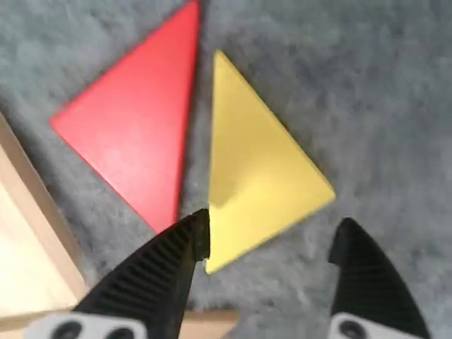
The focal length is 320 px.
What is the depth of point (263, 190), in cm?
13.5
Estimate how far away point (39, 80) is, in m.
0.125
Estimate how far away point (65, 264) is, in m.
0.157
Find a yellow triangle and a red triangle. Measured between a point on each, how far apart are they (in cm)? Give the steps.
Yellow triangle: at (258, 166), depth: about 13.1 cm
Red triangle: at (135, 135), depth: about 12.5 cm
Gap across the image: about 5.0 cm
Depth gap = 13.1 - 12.5 = 0.6 cm
Straight-line distance = sqrt(gap across the image^2 + depth gap^2) = sqrt(5.0^2 + 0.6^2) = 5.0 cm
